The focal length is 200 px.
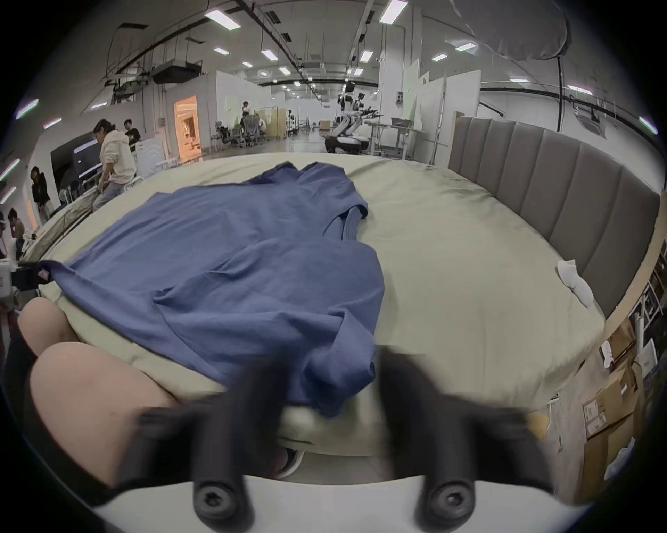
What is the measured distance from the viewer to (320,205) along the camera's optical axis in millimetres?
347

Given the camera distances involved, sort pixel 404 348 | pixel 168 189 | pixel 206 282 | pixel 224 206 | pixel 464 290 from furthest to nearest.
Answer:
pixel 168 189, pixel 224 206, pixel 464 290, pixel 206 282, pixel 404 348

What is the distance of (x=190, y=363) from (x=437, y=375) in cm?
20.6

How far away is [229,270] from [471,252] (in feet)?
1.163

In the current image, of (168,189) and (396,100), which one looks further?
(396,100)

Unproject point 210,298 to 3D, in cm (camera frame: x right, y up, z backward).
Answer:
(-12.4, -3.2, -17.4)

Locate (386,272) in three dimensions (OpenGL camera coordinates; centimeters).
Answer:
(6.2, -0.7, -22.7)

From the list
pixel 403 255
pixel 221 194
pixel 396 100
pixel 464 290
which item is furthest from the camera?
pixel 396 100

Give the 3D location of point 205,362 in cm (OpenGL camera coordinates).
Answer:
(-10.4, -7.9, -12.8)

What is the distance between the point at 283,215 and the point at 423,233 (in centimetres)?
23.5

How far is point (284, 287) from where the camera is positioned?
184 millimetres

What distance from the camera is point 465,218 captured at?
380 mm

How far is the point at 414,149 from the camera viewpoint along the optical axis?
3.512 meters

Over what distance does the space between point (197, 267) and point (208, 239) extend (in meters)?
0.067

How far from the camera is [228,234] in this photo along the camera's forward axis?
267 mm

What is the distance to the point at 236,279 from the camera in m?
0.193

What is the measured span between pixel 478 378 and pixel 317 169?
0.528 meters

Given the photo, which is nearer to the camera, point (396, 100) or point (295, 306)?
point (295, 306)

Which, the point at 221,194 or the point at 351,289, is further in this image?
the point at 221,194

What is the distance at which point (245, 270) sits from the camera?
19.8 cm

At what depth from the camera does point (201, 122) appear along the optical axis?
4.664 metres

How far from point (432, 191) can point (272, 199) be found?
0.444m

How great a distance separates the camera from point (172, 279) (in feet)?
0.622
